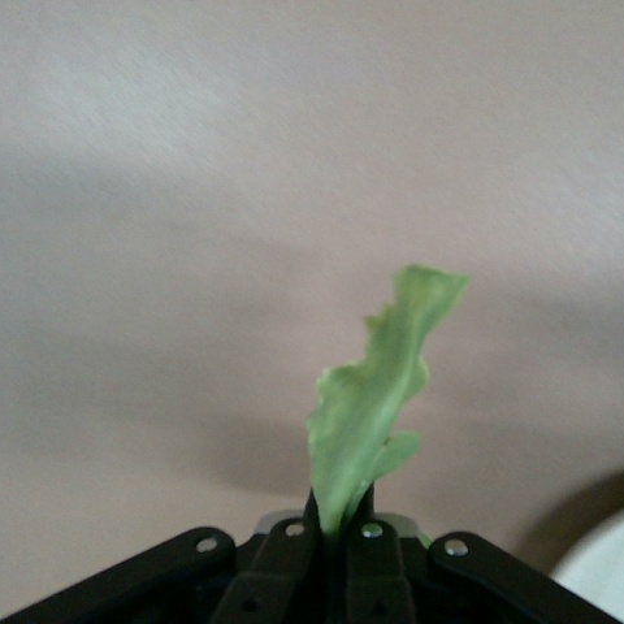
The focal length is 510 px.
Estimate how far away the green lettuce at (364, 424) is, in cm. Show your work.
Physical size ≈ 7.6 cm
Edge pixels: (329, 540), (412, 265)
Size in the image = sqrt((412 - 329)^2 + (540 - 265)^2) = 287 px
Distance = focal length * physical size / size in the image = 510 * 7.6 / 287 = 13.5 cm
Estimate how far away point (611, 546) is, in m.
0.247
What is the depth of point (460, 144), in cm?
22.1
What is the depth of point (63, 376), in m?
0.244
